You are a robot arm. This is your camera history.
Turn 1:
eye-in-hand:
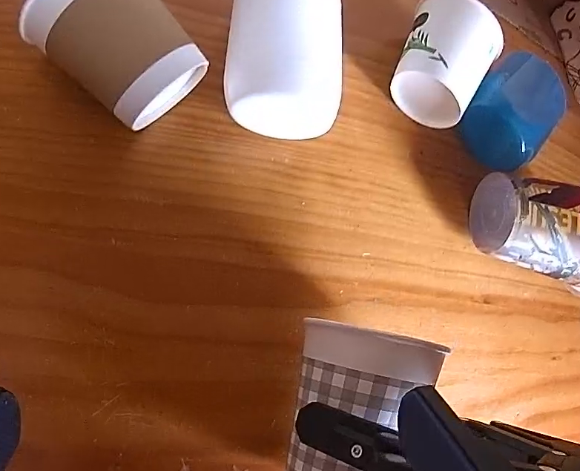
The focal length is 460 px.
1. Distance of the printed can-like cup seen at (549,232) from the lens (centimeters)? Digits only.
26.5
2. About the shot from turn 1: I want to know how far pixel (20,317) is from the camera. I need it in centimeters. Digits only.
18.8
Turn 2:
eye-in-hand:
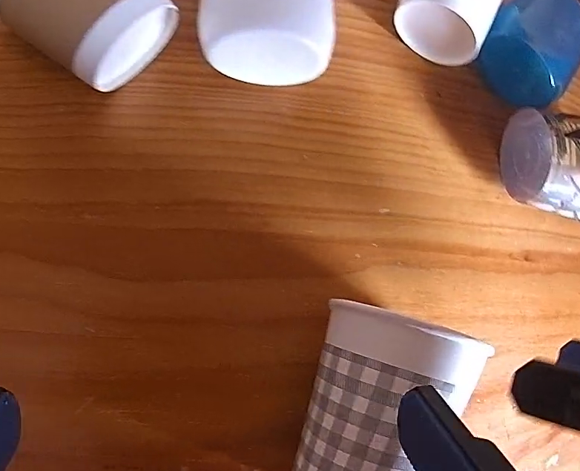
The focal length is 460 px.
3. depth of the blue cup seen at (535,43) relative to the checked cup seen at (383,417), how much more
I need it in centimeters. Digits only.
8.6
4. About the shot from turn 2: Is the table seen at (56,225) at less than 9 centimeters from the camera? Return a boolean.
False
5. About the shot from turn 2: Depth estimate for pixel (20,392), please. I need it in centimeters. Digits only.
16.2
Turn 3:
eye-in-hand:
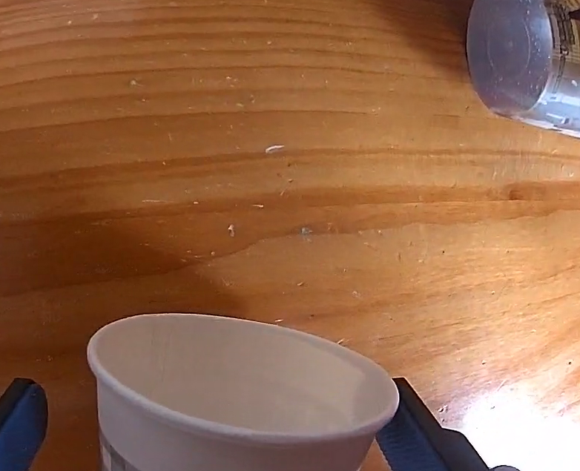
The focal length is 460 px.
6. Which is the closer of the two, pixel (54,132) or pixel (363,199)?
pixel (54,132)
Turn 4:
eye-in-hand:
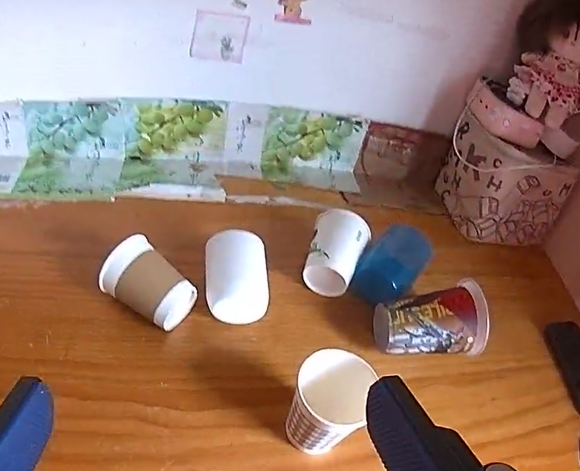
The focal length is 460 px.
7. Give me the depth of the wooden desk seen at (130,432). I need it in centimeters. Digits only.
36.0
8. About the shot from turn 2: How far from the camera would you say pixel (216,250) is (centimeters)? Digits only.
20.1
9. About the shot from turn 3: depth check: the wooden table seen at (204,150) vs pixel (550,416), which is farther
pixel (550,416)
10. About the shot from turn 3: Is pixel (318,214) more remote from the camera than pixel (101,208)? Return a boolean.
True
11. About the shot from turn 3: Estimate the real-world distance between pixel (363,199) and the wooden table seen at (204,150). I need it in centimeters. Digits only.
5.5
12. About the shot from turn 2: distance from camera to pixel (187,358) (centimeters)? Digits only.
18.8
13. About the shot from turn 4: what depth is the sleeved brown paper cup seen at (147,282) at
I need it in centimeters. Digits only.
42.3
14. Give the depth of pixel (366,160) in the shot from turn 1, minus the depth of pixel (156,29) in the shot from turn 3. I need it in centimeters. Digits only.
15.7
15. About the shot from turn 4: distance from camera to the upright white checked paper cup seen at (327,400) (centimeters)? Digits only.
37.1
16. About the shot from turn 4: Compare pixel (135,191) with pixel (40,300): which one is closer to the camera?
pixel (40,300)
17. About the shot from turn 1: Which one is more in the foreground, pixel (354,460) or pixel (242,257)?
pixel (354,460)
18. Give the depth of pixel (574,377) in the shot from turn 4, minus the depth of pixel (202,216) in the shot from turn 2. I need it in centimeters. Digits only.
30.8
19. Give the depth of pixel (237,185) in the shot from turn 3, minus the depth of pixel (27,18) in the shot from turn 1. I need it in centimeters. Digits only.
-3.6
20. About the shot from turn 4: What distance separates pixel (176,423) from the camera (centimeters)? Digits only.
37.8
